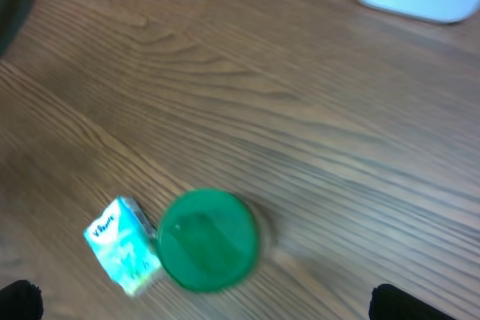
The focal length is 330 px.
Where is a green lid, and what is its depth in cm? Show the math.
Location: (209, 241)
Edge pixels: (158, 256), (256, 223)
Size in pixels = √((256 - 158)² + (256 - 223)²) = 103 px
Actual size ≈ 6.7 cm
Distance from the camera = focal length × actual size / size in pixels = 330 × 6.7 / 103 = 21.5 cm
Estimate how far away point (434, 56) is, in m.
0.265
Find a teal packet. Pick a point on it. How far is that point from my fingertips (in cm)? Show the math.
Where the fingertips would meet: at (211, 300), depth ≈ 9.5 cm
Teal packet: at (119, 235), depth ≈ 28.9 cm
Forward = object depth - fingertip depth = 28.9 - 9.5 = 19.4 cm
Right of the fingertips ≈ -8.0 cm
Down from the fingertips ≈ 1.5 cm
Distance = √(forward² + right² + down²) = √(19.4² + (-8.0)² + 1.5²) = 21.0 cm
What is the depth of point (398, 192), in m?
0.256
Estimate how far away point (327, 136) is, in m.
0.279
